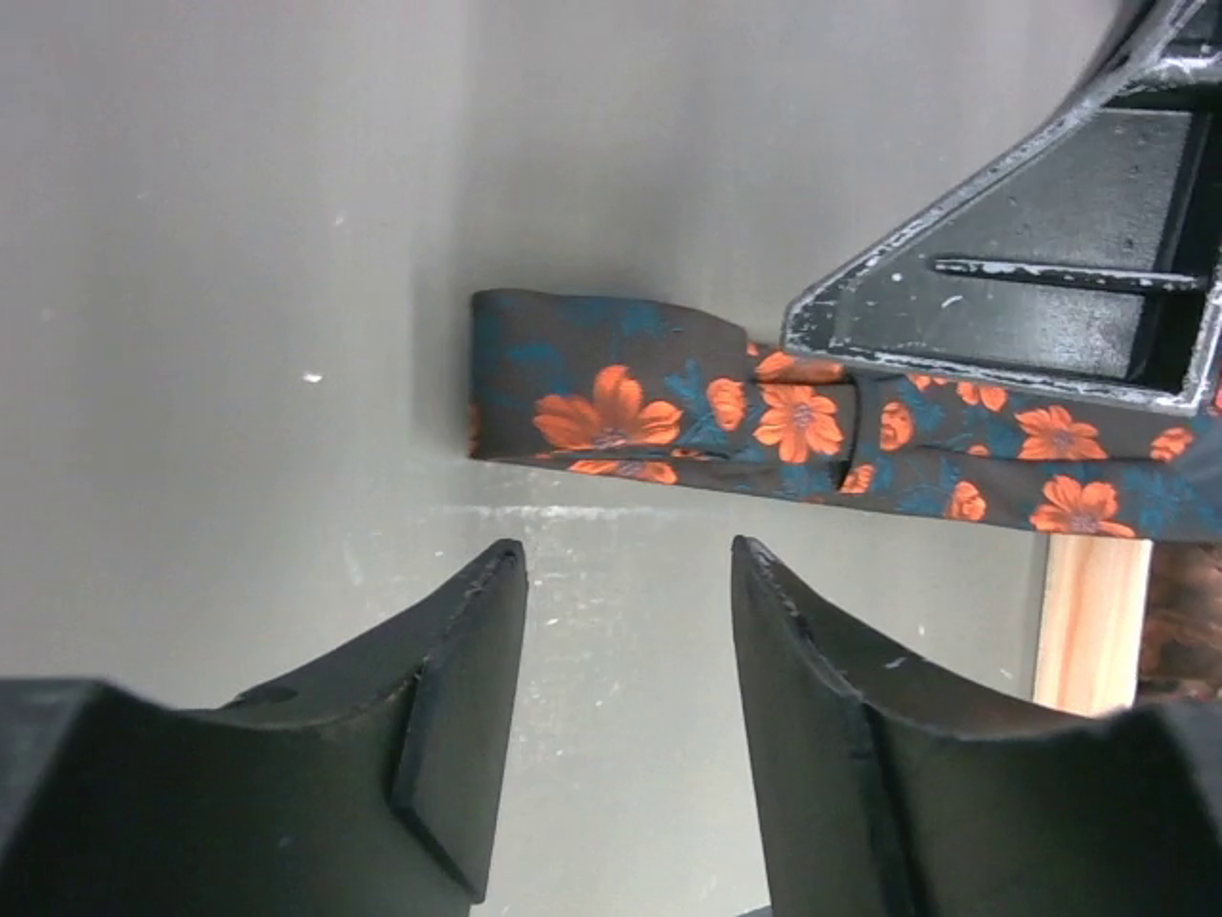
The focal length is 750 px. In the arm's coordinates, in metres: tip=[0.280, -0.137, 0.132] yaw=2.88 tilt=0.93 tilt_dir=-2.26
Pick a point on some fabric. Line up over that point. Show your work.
Fabric: pixel (634, 390)
Spot straight below the gripper: (457, 499)
Gap right in the image ≈ 0.038 m
Gap up in the image ≈ 0.036 m
Image right, in the arm's axes = (cos(yaw), sin(yaw)) = (cos(2.88), sin(2.88)) = (-0.966, 0.259)
Image up, in the arm's axes = (-sin(yaw), cos(yaw)) = (-0.259, -0.966)
Move = gap right × image right + gap up × image up = 0.038 × (-0.966, 0.259) + 0.036 × (-0.259, -0.966) = (-0.046, -0.025) m
Goal = tip + move = (0.280, -0.137) + (-0.046, -0.025) = (0.234, -0.162) m
Length of the move = √((-0.046)² + (-0.025)²) = 0.052 m
Lined up to begin with (within 0.02 m)? 0.052 ≥ 0.02, so no
